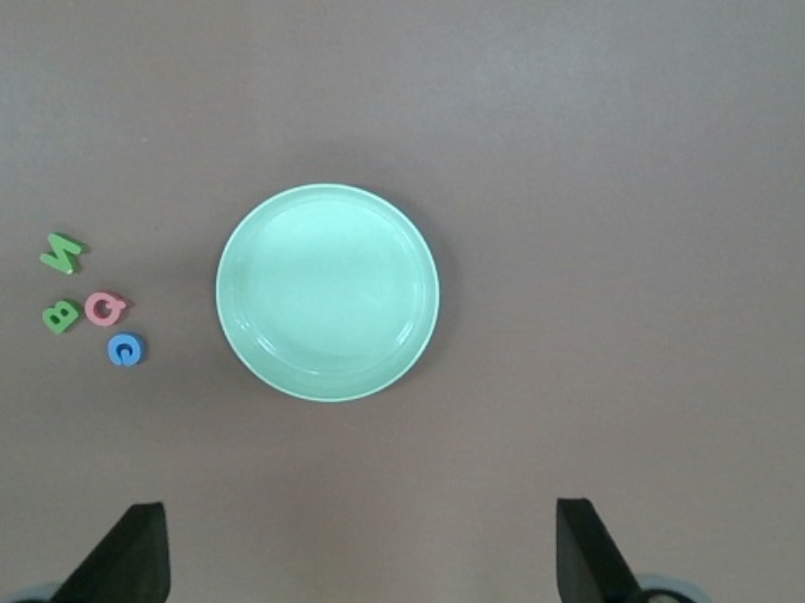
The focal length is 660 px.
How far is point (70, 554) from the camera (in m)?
0.665
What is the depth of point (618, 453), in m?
0.639
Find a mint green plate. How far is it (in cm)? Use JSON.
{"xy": [327, 281], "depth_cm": 60.7}
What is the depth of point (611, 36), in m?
0.570
